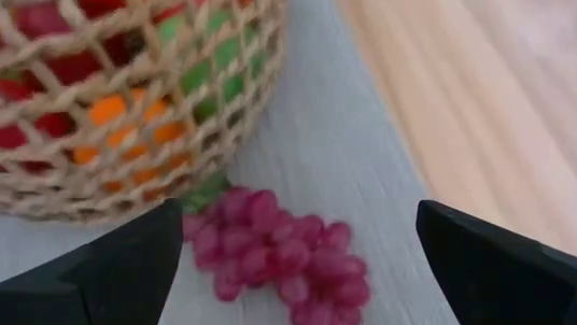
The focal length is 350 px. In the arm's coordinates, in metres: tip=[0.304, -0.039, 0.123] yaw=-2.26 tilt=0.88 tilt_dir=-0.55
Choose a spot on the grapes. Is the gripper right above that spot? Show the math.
Grapes: pixel (280, 253)
Spot straight below the gripper: (319, 269)
Error right in the image ≈ -0.020 m
Error up in the image ≈ 0.007 m
Image right, in the arm's axes = (cos(yaw), sin(yaw)) = (cos(-2.26), sin(-2.26)) = (-0.636, -0.772)
Image up, in the arm's axes = (-sin(yaw), cos(yaw)) = (0.772, -0.636)
Move = error right × image right + error up × image up = -0.020 × (-0.636, -0.772) + 0.007 × (0.772, -0.636) = (0.018, 0.011) m
Target = tip + move = (0.304, -0.039) + (0.018, 0.011) = (0.322, -0.028) m
Distance to move = √(0.018² + 0.011²) = 0.021 m
Lined up (within 0.02 m)? 0.021 ≥ 0.02, so no
